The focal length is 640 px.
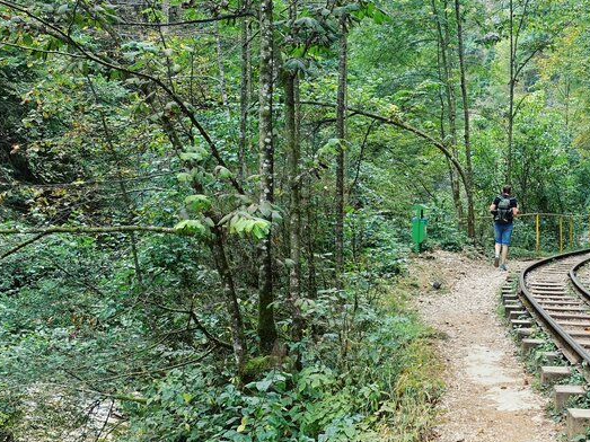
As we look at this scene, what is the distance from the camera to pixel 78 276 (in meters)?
8.97

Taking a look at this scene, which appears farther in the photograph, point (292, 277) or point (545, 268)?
point (545, 268)

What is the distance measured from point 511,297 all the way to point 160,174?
270 inches

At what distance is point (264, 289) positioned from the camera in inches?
265

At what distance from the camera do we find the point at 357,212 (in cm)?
1112

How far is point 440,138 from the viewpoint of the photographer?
1801 centimetres

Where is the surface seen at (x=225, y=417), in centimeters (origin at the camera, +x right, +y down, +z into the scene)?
(-63, 191, 637)

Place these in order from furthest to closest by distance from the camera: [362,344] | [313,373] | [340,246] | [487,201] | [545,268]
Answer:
[487,201] > [545,268] > [340,246] > [362,344] > [313,373]

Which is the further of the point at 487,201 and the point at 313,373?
the point at 487,201

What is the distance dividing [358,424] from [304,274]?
321 cm

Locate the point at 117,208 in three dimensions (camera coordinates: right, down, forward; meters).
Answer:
(-2.36, -0.15, 9.75)

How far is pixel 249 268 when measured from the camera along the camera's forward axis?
327 inches

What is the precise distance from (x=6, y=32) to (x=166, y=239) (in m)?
3.74

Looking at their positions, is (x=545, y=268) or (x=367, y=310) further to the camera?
(x=545, y=268)

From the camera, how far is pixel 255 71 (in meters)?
11.4

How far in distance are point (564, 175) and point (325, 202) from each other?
1922cm

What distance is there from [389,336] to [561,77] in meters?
33.7

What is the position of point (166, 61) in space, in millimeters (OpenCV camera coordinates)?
(-1021, -1332, 5906)

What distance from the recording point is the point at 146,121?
274 inches

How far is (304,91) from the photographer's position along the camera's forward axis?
1222 cm

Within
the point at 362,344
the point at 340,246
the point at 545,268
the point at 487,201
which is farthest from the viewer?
the point at 487,201

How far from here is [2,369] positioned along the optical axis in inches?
306

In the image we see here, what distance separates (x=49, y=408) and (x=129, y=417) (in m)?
0.78
